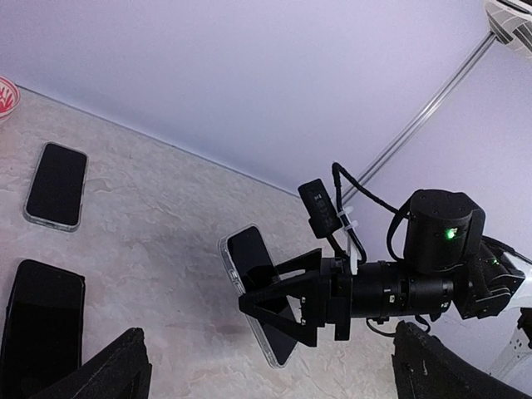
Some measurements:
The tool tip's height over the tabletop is 216 millimeters.
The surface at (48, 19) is 130 millimeters above the tabletop.
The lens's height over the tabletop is 286 millimeters.
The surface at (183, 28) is 226 millimeters above the tabletop.
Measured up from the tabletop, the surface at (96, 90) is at 36 millimeters.
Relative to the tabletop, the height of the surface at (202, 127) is 54 millimeters.
